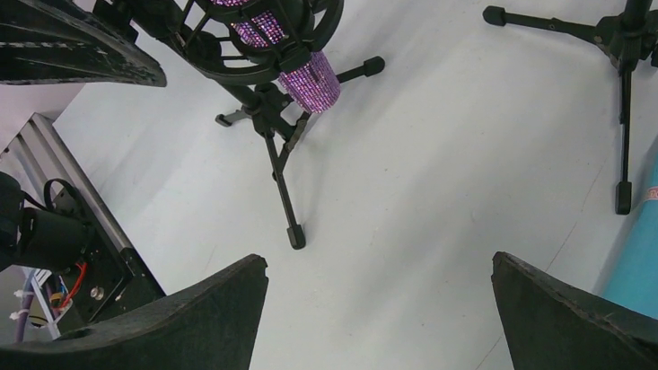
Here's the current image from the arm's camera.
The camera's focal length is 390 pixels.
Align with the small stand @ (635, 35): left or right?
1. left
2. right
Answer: 2.
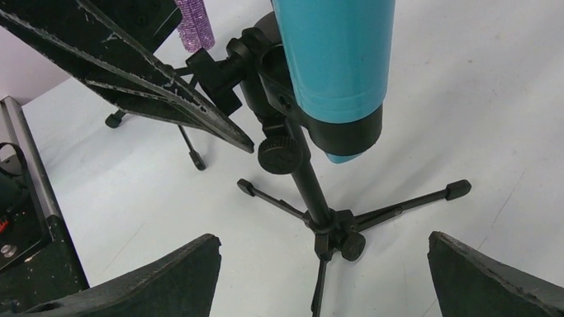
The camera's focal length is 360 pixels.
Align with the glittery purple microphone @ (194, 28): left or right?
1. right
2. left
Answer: 2.
